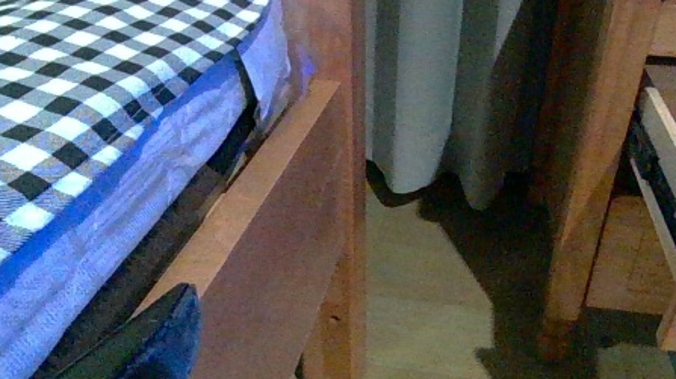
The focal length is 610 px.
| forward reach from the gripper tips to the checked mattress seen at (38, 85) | 14.4 centimetres |
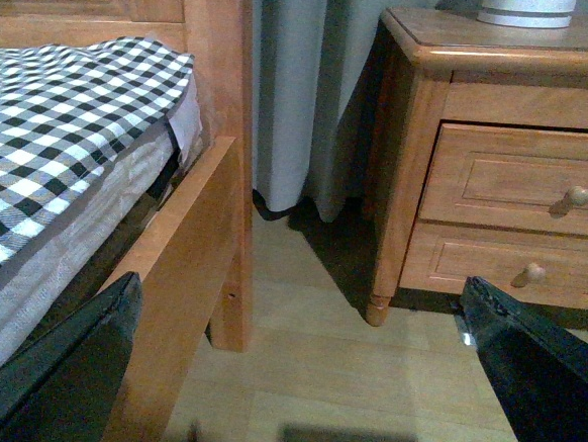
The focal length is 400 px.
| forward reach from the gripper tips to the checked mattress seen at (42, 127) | 16.0 centimetres |
